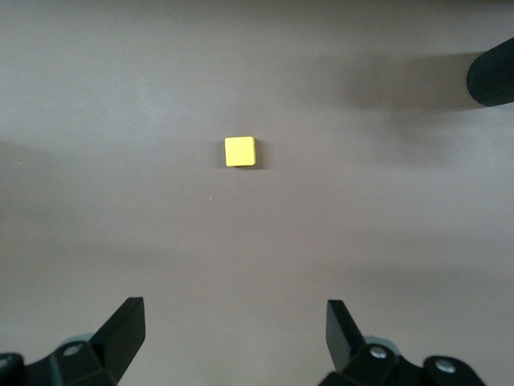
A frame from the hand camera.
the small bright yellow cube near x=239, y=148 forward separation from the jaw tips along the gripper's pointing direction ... 39.5 cm.
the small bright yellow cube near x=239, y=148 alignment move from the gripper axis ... Left: 1.9 cm, up: 9.5 cm.
